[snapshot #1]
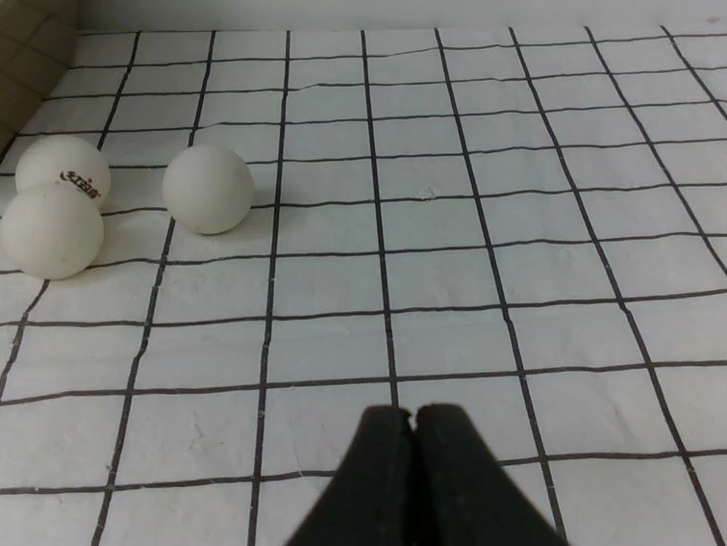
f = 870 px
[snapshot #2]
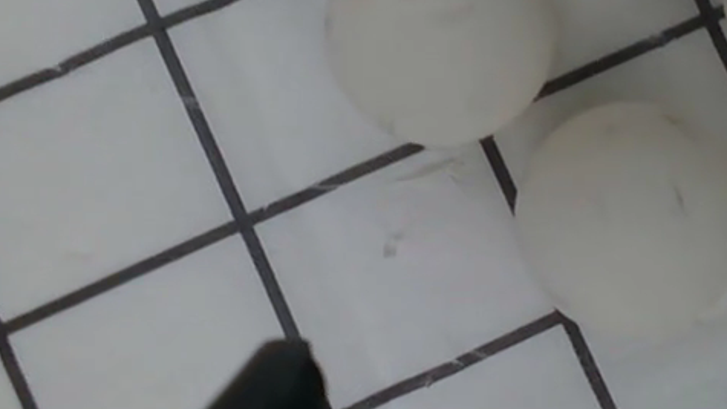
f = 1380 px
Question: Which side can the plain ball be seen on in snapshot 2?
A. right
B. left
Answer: A

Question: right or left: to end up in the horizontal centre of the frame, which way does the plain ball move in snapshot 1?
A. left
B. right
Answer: B

